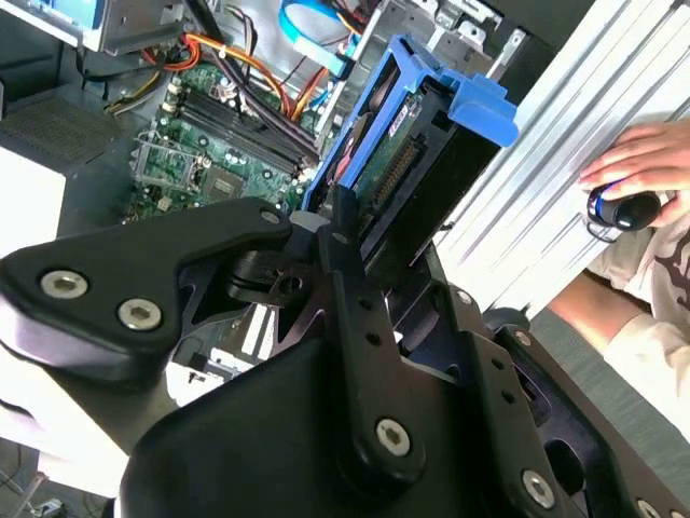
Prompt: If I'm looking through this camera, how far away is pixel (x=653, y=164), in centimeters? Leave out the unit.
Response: 40

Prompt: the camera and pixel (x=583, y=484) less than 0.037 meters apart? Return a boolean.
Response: false

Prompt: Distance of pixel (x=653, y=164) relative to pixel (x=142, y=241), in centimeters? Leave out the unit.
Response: 47

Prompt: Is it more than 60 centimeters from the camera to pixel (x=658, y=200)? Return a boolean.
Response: false

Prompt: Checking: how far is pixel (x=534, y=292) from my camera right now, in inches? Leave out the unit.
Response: 22

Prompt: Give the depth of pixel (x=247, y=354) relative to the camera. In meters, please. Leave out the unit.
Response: 0.48

